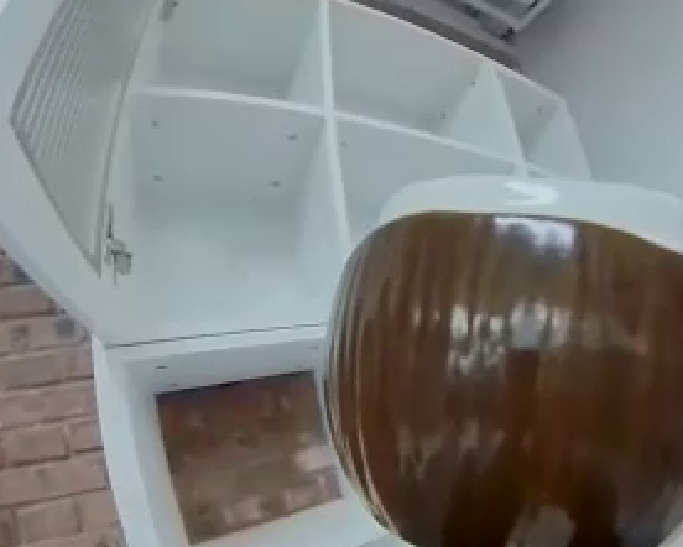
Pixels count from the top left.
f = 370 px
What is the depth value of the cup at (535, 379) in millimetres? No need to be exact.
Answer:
59 millimetres
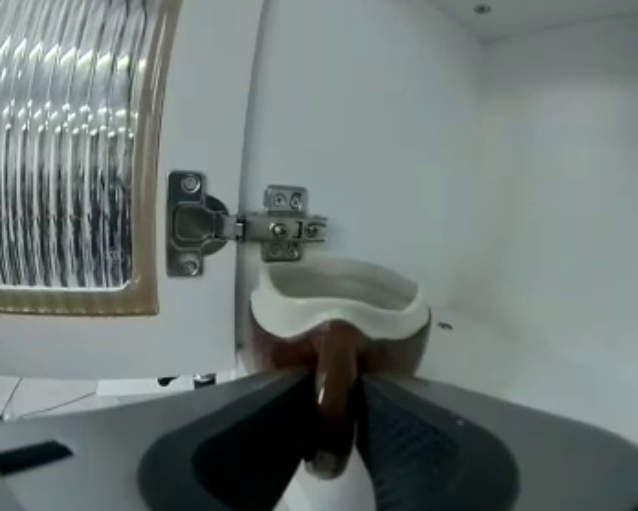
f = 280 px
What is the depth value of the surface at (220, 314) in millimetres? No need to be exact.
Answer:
170 millimetres
